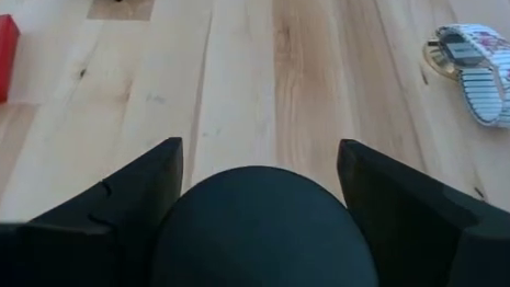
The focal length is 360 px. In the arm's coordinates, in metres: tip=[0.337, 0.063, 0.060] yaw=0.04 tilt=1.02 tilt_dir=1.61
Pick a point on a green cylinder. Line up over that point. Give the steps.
Green cylinder: pixel (261, 222)
Where the gripper would land: (252, 230)
Gap right in the image ≈ -0.004 m
Gap up in the image ≈ -0.028 m, after correcting for the viewing angle (in raw pixels, the point is above the landing spot)
Image right, in the arm's axes = (cos(yaw), sin(yaw)) = (cos(0.04), sin(0.04)) = (0.999, 0.040)
Image up, in the arm's axes = (-sin(yaw), cos(yaw)) = (-0.040, 0.999)
Move = gap right × image right + gap up × image up = -0.004 × (0.999, 0.040) + (-0.028) × (-0.040, 0.999) = (-0.003, -0.028) m
Target = tip + move = (0.337, 0.063) + (-0.003, -0.028) = (0.334, 0.035) m
Length of the move = √((-0.003)² + (-0.028)²) = 0.028 m
Already lined up (within 0.02 m)? 0.028 ≥ 0.02, so no
